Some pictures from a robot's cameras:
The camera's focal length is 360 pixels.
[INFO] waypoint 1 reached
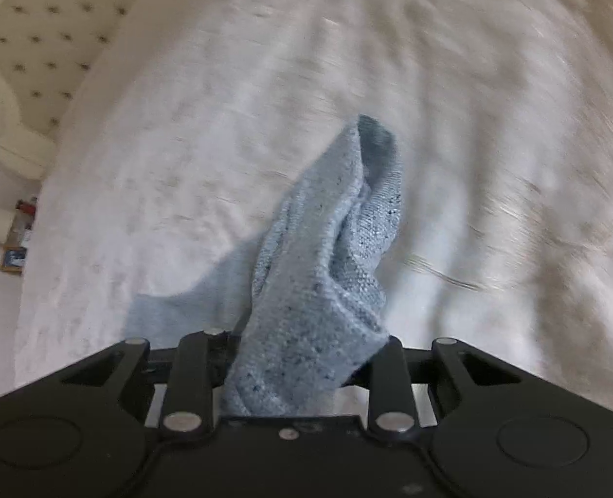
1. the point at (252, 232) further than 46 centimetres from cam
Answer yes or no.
No
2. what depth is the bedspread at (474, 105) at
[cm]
I'd say 15.2 centimetres.
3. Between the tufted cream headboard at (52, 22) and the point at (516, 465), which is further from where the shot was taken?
Farther: the tufted cream headboard at (52, 22)
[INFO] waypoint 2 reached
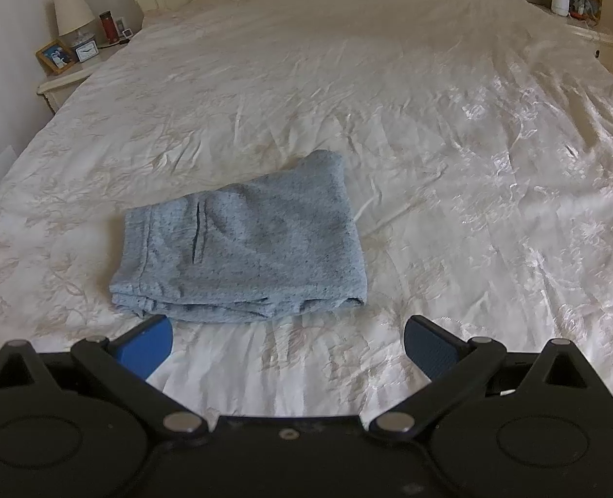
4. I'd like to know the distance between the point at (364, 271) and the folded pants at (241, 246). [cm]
Close to 15.4 centimetres.
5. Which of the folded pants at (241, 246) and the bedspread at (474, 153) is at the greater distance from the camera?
the bedspread
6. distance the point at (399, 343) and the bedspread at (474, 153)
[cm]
About 35.4 centimetres, straight-line.
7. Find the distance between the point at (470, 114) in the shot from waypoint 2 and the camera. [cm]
60.0 centimetres.
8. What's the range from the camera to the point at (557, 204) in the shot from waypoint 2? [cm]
Roughly 44.5 centimetres.
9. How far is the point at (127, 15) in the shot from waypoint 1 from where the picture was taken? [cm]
It's about 104.9 centimetres away.
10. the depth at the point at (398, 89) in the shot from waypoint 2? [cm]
About 67.9 centimetres.
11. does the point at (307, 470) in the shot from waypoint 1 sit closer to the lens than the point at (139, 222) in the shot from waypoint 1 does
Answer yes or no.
Yes
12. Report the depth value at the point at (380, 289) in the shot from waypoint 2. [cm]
41.6 centimetres or so.
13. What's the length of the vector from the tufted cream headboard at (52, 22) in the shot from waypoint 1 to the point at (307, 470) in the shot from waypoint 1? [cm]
My estimate is 183.6 centimetres.
